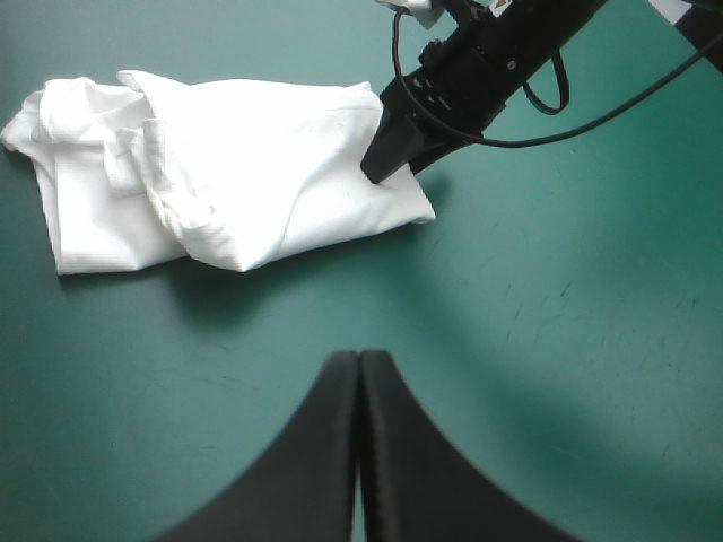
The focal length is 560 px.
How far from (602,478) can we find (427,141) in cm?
25.5

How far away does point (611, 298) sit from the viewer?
0.466 m

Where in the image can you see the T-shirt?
(227, 169)

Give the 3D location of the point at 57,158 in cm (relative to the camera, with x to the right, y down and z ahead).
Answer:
(-20.8, -5.9, 39.2)

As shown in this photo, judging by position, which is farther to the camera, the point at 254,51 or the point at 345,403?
the point at 254,51

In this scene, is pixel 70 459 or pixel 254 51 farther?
pixel 254 51

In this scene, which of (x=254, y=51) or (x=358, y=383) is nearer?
(x=358, y=383)

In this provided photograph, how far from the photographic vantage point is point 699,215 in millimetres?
556

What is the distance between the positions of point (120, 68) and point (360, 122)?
0.207 meters

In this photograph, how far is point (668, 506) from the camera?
0.376m

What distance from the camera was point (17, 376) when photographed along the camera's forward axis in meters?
0.320

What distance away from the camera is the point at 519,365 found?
40.7 centimetres

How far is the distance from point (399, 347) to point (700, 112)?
1.687ft

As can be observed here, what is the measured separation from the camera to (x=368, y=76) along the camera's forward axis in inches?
21.32

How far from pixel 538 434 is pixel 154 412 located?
248mm

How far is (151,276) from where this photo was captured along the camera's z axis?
37.3 centimetres

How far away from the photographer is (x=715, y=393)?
439mm

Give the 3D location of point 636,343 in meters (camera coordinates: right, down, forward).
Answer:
(0.221, 0.080, 0.446)
